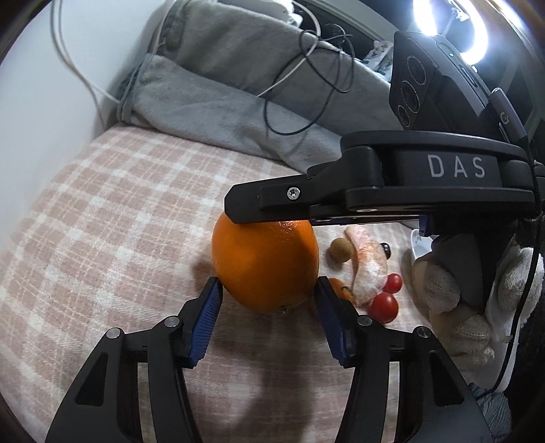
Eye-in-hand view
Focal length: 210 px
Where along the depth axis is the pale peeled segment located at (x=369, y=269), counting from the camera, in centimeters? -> Somewhere near 20.5 centimeters.
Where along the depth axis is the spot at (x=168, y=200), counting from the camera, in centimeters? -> Somewhere near 17.4 centimeters.
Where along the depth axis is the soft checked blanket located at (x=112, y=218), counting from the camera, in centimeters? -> Somewhere near 13.7 centimeters.
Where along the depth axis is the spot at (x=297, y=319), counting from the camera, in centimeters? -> Somewhere near 15.2 centimeters.
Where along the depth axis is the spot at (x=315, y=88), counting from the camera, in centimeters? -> Somewhere near 25.8 centimeters.
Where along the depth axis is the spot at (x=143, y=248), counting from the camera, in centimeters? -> Somewhere near 13.6 centimeters.
